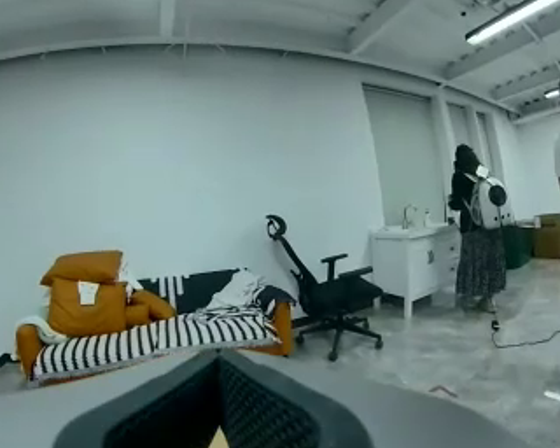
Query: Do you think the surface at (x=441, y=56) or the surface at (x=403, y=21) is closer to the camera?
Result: the surface at (x=403, y=21)
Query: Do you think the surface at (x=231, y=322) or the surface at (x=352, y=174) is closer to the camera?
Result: the surface at (x=231, y=322)
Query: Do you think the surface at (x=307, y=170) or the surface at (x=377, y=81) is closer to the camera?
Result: the surface at (x=307, y=170)
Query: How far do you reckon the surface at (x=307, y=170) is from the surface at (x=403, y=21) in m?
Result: around 1.90 m
